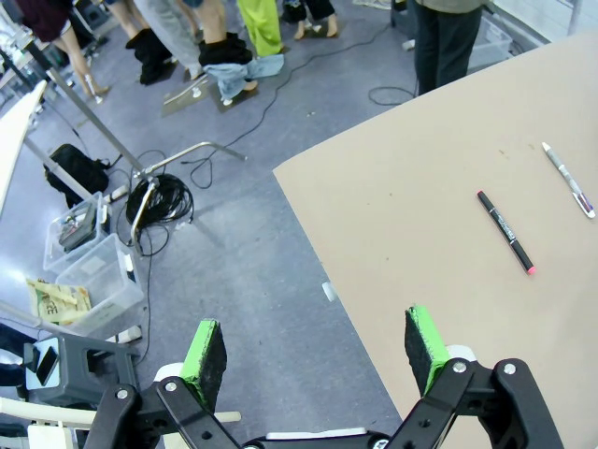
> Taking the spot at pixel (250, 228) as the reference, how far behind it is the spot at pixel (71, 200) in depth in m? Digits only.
0.44
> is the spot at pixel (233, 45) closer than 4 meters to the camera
Yes
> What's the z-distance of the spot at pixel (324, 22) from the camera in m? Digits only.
2.16
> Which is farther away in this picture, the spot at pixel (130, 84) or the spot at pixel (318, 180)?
spot at pixel (130, 84)
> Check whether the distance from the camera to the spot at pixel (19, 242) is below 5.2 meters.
Yes
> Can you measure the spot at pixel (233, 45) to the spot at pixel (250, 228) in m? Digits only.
1.11
